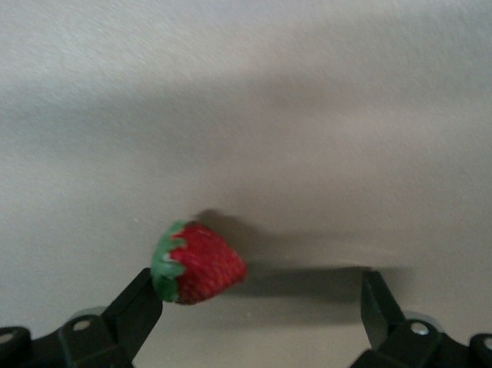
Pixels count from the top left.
the strawberry camera range: 13 cm
tool-frame up/down offset to the strawberry: up: 3 cm
left/right shift for the strawberry: left: 2 cm
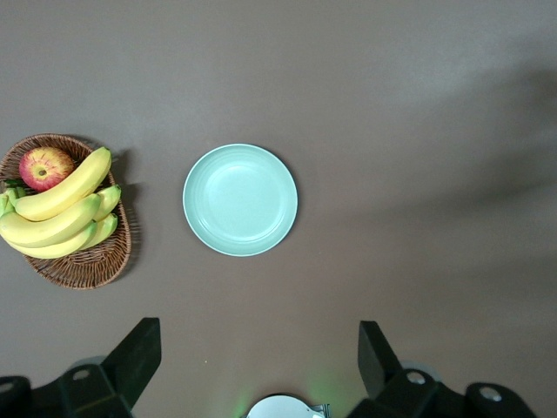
the pale mint-green plate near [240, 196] camera range: 60 cm
tool-frame up/down offset to the pale mint-green plate: up: 5 cm
left/right shift for the pale mint-green plate: left: 6 cm
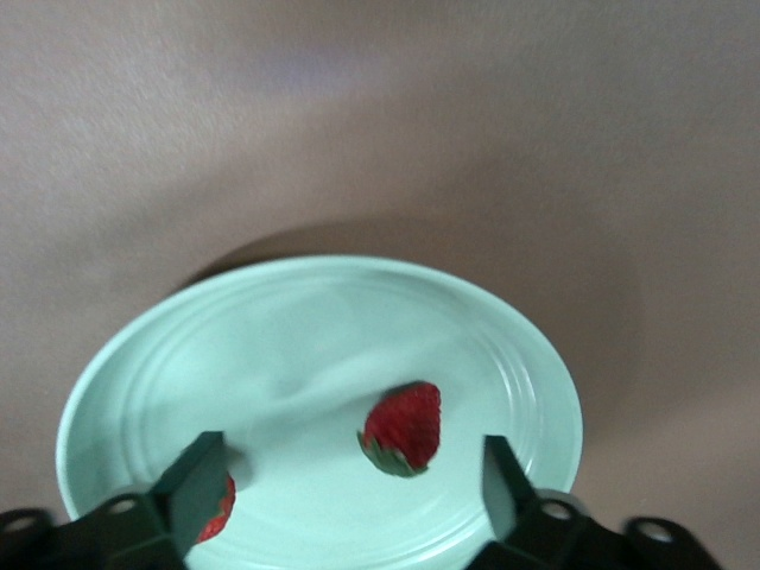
the strawberry near [399, 439] camera range: 18 cm
tool-frame up/down offset to the pale mint-green plate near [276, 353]: up: 4 cm
left/right shift for the pale mint-green plate: left: 3 cm
